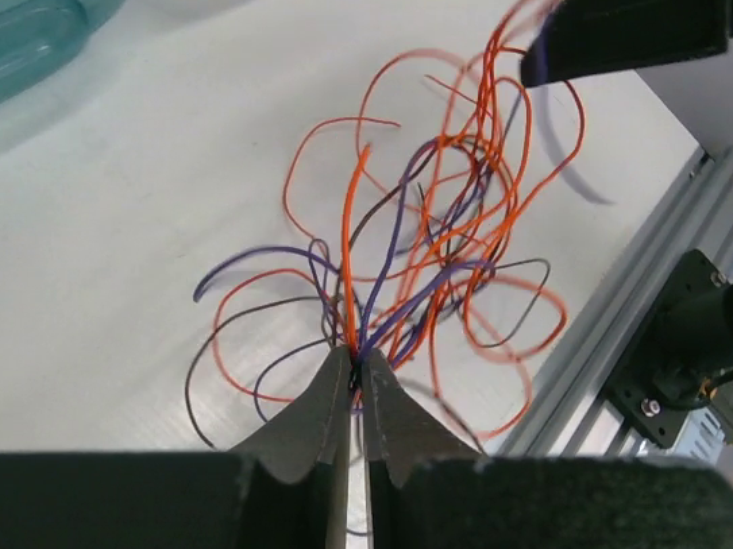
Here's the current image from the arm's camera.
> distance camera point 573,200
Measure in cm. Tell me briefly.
In this image, the depth of point 573,200 is roughly 47.6 cm.
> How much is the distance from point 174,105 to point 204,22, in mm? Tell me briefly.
The Euclidean distance from point 174,105 to point 204,22 measures 76 mm.
